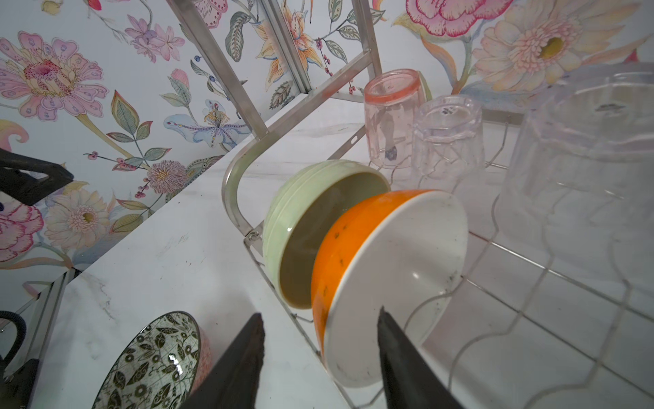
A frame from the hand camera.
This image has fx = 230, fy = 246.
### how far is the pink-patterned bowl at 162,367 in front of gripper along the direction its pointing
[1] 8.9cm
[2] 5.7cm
[1] 8.9cm

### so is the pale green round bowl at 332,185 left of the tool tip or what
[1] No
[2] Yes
[1] No

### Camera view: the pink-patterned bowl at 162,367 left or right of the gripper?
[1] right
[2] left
[2] left

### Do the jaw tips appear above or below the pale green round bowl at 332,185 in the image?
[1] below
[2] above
[1] below

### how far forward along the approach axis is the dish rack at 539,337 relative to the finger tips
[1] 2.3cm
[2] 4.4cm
[2] 4.4cm

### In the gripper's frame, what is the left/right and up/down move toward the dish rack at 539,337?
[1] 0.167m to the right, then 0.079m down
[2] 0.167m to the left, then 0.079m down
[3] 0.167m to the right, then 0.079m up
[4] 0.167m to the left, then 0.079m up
[1] 0.167m to the right, then 0.079m down

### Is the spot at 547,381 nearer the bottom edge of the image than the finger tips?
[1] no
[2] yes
[2] yes

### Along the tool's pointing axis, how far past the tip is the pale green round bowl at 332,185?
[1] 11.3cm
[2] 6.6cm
[2] 6.6cm

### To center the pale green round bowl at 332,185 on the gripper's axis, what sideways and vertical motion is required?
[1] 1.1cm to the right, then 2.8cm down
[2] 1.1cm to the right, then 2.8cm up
[2] 1.1cm to the right, then 2.8cm up

